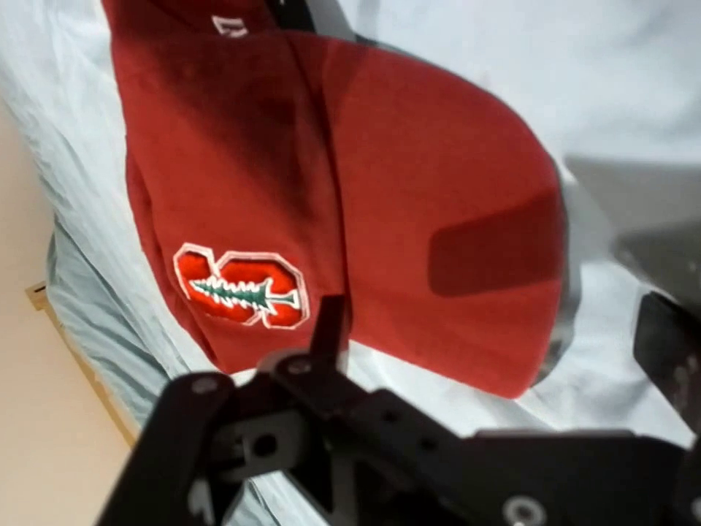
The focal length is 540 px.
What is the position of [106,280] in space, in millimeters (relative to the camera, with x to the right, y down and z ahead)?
(-649, 48, 1496)

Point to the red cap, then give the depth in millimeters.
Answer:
(436,212), 169 millimeters

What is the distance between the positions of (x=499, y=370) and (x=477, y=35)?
11.0 cm

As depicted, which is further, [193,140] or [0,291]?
[0,291]

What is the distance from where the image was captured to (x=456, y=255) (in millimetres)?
171

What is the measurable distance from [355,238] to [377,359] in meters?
0.14

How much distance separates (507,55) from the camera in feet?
0.46

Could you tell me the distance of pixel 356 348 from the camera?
32.7 cm

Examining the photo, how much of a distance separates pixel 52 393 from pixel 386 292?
1.81 meters

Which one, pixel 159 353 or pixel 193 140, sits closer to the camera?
pixel 193 140

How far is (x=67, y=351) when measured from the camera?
1.80 meters

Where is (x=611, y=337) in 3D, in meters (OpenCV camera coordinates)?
(0.079, 0.023, 0.157)

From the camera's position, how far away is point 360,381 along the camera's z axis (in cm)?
35.0

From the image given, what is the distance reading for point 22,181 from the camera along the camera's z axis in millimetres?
1664

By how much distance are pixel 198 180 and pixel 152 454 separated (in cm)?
12.4

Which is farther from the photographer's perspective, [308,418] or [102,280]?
[102,280]

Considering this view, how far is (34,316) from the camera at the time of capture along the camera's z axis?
1.86 meters

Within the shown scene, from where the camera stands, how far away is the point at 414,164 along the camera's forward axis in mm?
167
